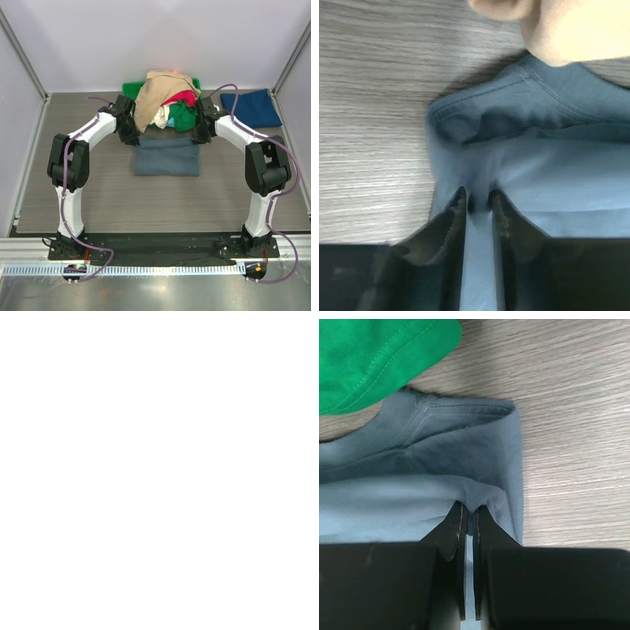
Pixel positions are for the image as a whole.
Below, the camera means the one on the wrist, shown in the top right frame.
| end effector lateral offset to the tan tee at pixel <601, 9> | Right by 3 cm |
